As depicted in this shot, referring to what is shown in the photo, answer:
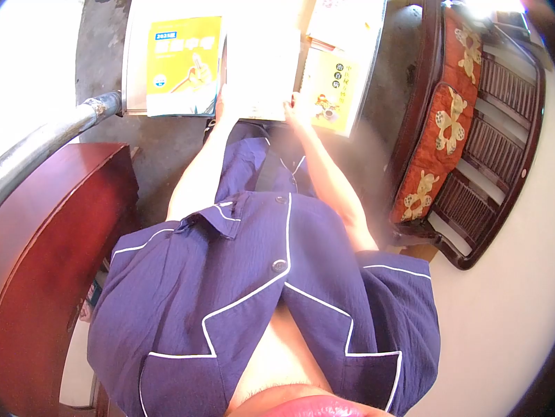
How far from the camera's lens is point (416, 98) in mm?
1013

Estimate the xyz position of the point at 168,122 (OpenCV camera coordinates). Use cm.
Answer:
(-69.8, -56.0, 116.1)

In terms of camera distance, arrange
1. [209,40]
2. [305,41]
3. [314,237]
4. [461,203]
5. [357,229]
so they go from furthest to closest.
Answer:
[461,203] > [305,41] > [209,40] > [357,229] > [314,237]

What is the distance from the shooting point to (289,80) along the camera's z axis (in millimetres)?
517

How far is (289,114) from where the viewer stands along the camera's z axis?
1.584 feet

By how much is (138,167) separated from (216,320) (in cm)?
147.0

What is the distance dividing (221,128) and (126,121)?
3.908ft

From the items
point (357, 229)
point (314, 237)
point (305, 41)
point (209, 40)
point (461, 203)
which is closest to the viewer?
point (314, 237)

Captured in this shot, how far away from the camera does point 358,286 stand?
0.207m

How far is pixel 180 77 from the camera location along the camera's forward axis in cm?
45.3

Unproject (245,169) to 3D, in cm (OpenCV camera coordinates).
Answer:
(-6.8, -8.4, 44.7)

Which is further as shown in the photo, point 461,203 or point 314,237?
point 461,203

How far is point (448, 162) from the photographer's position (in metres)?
1.043

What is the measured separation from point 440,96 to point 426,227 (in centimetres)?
95.6

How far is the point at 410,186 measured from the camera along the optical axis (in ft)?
3.722

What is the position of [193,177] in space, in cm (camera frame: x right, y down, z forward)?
(-15.8, -5.9, 37.8)

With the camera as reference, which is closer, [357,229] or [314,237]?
[314,237]

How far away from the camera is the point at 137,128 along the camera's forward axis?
112.3 centimetres

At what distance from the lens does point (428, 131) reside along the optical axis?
0.906 metres

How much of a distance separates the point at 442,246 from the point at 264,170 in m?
1.444

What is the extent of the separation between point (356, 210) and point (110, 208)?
1180 mm

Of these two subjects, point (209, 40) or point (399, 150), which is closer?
point (209, 40)

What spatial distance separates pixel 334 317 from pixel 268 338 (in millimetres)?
67
